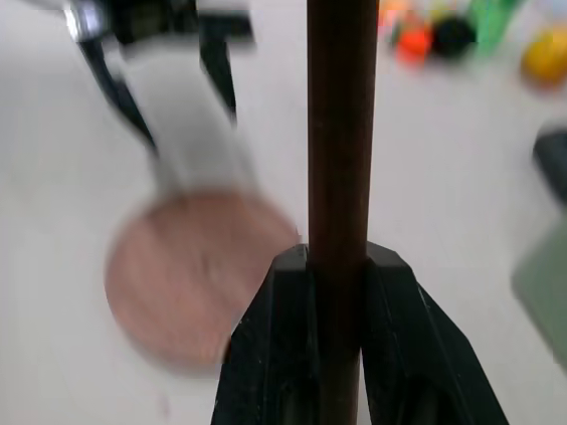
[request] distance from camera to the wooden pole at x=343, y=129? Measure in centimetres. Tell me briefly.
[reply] Relative to the camera, the wooden pole at x=343, y=129 sits at a depth of 7.2 cm.
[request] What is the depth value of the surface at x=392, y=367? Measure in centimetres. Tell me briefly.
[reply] The distance from the camera to the surface at x=392, y=367 is 6.1 cm.
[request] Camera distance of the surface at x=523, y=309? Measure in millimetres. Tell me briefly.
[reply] Relative to the camera, the surface at x=523, y=309 sits at a depth of 307 mm.
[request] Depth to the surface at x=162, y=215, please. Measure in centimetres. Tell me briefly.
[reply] The range from the camera to the surface at x=162, y=215 is 30.2 cm.
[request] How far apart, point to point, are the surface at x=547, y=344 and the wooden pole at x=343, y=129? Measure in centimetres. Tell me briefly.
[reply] From the surface at x=547, y=344 to the wooden pole at x=343, y=129 it is 30.9 cm.
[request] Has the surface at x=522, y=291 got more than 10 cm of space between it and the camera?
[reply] Yes
